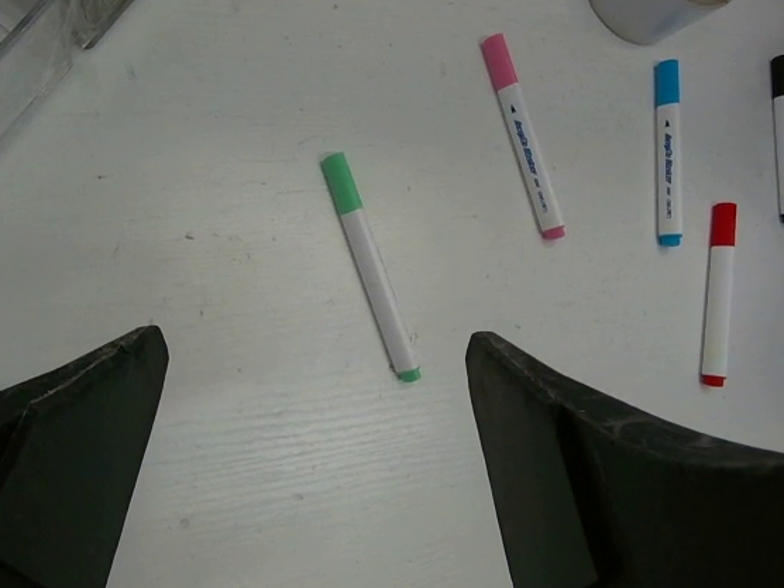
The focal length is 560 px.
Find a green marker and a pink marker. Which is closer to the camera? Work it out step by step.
Green marker: at (336, 168), depth: about 28.0 cm
Pink marker: at (495, 52), depth: about 31.6 cm
Comparison: 28.0 < 31.6
Answer: green marker
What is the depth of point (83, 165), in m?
0.249
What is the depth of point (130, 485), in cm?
12.9
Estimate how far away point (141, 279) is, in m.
0.254
